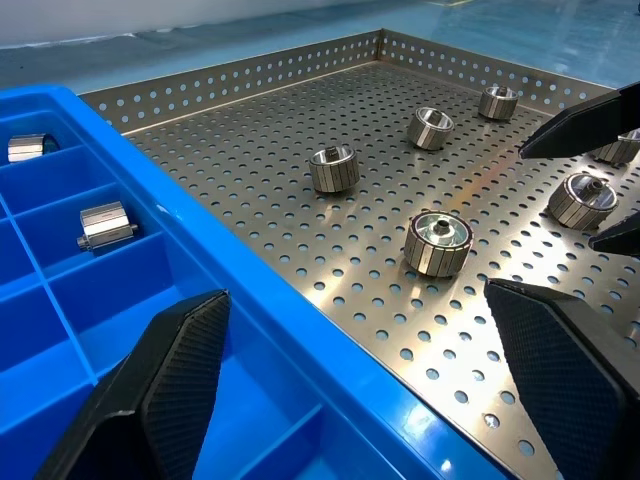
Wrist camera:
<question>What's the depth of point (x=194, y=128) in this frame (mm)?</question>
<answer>approximately 361 millimeters</answer>
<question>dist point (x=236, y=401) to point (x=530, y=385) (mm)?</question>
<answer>approximately 120 millimeters</answer>
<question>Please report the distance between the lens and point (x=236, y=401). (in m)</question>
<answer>approximately 0.17 meters</answer>
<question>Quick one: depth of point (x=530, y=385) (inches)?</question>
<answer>approximately 3 inches</answer>
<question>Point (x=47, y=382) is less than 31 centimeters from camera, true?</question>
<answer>yes</answer>
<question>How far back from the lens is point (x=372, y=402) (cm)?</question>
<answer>approximately 11 centimeters</answer>
